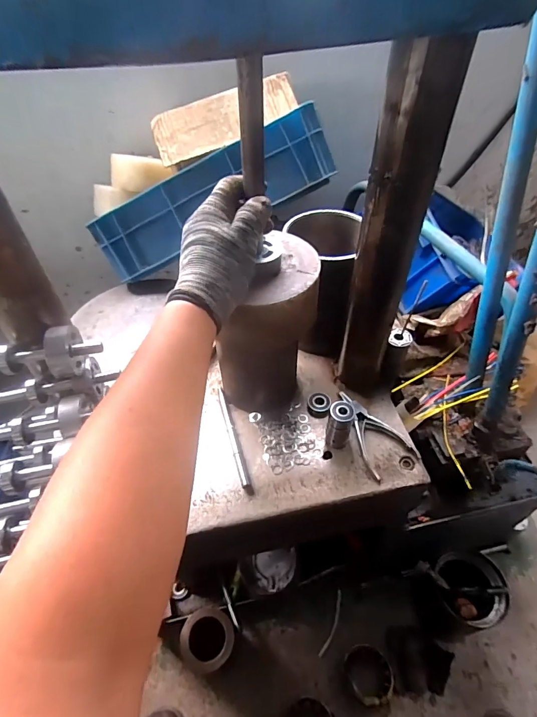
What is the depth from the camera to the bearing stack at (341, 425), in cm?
52.4
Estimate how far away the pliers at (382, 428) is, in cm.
53.9
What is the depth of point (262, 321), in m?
0.467
